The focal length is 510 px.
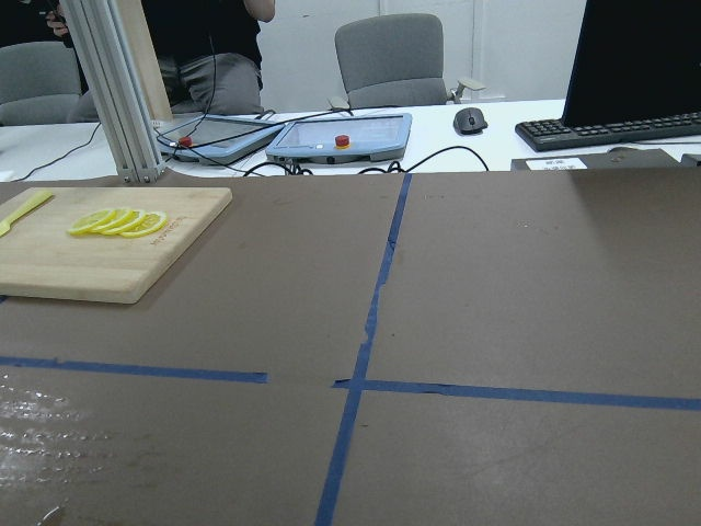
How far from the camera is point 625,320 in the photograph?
1.353ft

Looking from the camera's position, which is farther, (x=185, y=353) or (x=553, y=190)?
(x=553, y=190)

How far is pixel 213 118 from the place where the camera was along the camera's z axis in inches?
51.99

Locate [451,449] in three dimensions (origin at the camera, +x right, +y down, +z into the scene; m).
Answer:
(0.064, 0.121, 0.326)

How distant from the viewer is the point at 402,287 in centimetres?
48.2

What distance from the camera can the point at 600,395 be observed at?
0.351 meters

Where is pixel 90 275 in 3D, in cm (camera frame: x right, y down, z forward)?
(-26.9, 1.5, 52.1)

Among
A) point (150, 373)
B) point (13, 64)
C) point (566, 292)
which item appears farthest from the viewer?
point (13, 64)

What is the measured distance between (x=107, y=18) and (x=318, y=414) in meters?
0.579

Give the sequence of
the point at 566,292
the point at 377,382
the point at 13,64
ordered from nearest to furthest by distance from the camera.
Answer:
the point at 377,382 → the point at 566,292 → the point at 13,64

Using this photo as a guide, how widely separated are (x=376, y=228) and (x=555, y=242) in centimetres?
19.4

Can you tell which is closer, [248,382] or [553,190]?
[248,382]

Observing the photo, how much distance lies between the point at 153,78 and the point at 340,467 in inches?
53.52

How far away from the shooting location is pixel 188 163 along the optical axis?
1128mm

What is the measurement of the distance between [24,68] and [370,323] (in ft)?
9.061

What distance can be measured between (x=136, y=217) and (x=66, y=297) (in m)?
0.136

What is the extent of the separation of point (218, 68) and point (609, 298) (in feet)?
4.796

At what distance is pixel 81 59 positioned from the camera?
67.4cm

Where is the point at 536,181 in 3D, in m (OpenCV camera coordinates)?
(0.236, -0.102, 0.648)

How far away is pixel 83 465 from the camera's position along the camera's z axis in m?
0.342

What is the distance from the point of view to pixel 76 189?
732 mm

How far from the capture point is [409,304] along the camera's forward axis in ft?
1.503

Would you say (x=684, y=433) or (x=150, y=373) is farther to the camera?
(x=150, y=373)
